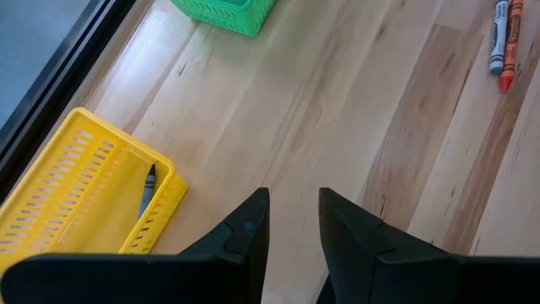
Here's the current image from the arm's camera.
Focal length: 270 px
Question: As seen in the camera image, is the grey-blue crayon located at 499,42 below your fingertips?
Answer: No.

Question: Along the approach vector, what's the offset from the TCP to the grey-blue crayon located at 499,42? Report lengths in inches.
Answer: Approx. 6.0 inches.

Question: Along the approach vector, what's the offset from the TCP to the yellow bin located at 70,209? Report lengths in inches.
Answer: Approx. 4.9 inches.

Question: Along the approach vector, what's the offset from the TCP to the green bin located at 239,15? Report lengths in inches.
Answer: Approx. 6.7 inches.

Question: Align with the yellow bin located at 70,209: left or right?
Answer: I'm going with left.

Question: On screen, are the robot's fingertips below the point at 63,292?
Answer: No.

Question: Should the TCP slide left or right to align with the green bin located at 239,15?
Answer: Left!

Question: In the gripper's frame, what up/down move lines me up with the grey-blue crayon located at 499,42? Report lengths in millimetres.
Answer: Shift 66 millimetres up.

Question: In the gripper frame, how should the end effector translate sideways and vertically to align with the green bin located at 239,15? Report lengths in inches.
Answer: Aligning the claw with the green bin located at 239,15 in gripper coordinates takes 1.6 inches to the left and 3.5 inches up.

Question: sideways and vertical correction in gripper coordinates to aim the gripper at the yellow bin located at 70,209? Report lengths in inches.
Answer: You'd move 7.9 inches to the left and 3.2 inches down.

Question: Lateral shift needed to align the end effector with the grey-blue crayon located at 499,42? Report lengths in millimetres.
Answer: 182 millimetres to the right, approximately.

